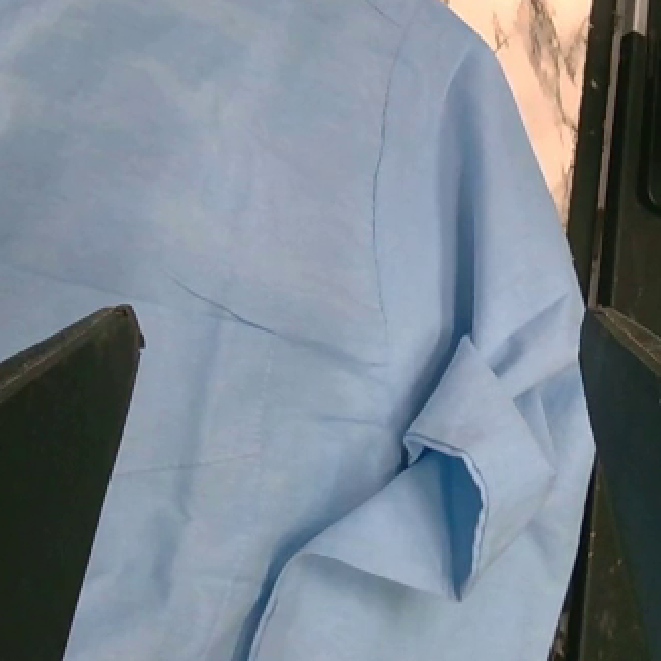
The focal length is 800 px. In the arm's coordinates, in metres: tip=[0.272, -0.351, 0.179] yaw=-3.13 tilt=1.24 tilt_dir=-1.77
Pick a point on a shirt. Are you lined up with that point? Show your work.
Shirt: pixel (69, 65)
Where the gripper would land if lowered straight down: (148, 396)
Error right in the picture ≈ -0.040 m
Error up in the picture ≈ 0.111 m
Picture right, in the arm's axes = (cos(yaw), sin(yaw)) = (cos(-3.13), sin(-3.13)) = (-1.000, -0.012)
Picture up, in the arm's axes = (-sin(yaw), cos(yaw)) = (0.012, -1.000)
Move = error right × picture right + error up × picture up = -0.040 × (-1.000, -0.012) + 0.111 × (0.012, -1.000) = (0.041, -0.111) m
New position = tip + move = (0.272, -0.351) + (0.041, -0.111) = (0.313, -0.462) m
Distance to move = √(0.041² + (-0.111)²) = 0.118 m
Lined up (within 0.02 m)? 0.118 ≥ 0.02, so no
